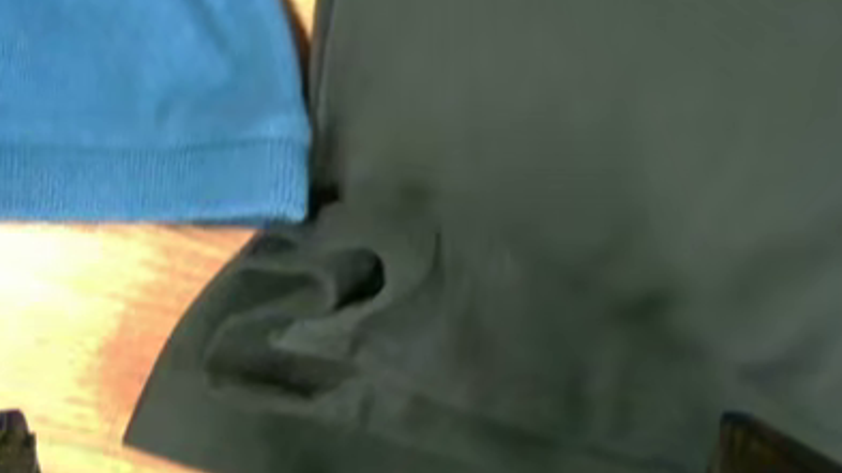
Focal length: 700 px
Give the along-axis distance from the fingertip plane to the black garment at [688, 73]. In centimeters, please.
About 13.6 centimeters
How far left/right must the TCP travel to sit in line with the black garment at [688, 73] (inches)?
3.7 inches right
